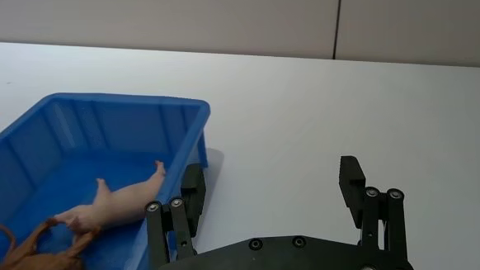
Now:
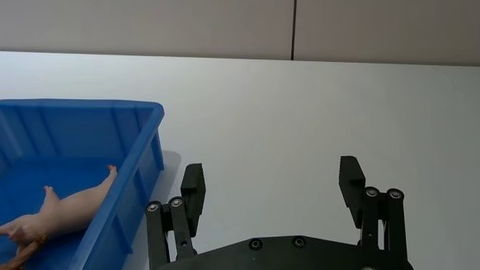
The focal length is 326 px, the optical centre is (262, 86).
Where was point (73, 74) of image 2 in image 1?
[120, 70]
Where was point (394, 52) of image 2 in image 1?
[445, 52]
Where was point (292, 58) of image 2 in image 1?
[334, 57]
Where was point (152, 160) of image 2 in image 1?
[197, 157]
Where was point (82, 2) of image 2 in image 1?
[129, 0]
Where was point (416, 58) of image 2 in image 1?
[468, 59]
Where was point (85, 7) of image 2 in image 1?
[132, 4]
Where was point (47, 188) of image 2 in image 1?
[99, 180]
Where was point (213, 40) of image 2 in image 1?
[254, 38]
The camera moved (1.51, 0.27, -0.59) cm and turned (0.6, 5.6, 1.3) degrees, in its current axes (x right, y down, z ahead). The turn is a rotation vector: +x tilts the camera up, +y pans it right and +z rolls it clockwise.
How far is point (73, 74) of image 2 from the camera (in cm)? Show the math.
Match in image 1: (120, 70)
Lens distortion: small
Corrected for the turn = (120, 70) rotated by (-0.6, -5.6, -1.3) degrees = (80, 76)
Disparity in x = 80 - 73 = 7 px, too small to triangulate
Depth ≈ 51.5 cm
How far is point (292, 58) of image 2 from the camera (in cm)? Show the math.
Match in image 1: (334, 57)
Lens distortion: small
Corrected for the turn = (334, 57) rotated by (-0.6, -5.6, -1.3) degrees = (301, 60)
Disparity in x = 301 - 292 = 9 px, too small to triangulate
Depth ≈ 57.3 cm
